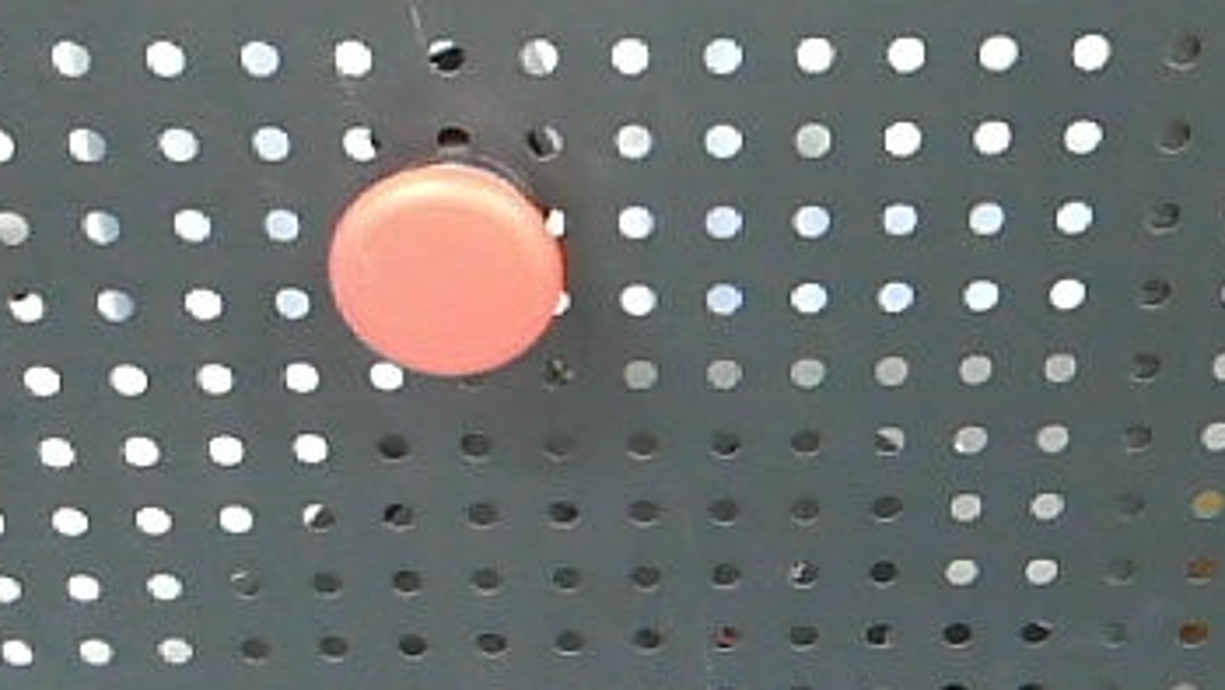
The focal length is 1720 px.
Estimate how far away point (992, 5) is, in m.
0.292
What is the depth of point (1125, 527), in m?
0.340
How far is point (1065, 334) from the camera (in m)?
0.320
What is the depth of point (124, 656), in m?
0.350
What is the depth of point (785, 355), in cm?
32.2
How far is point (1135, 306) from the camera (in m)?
0.318
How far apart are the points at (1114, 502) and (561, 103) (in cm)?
13.4
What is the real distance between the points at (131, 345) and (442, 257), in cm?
7.3
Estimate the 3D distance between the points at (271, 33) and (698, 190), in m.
0.078
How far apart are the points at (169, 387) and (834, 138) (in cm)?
13.3
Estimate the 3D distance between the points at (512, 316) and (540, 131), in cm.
3.4
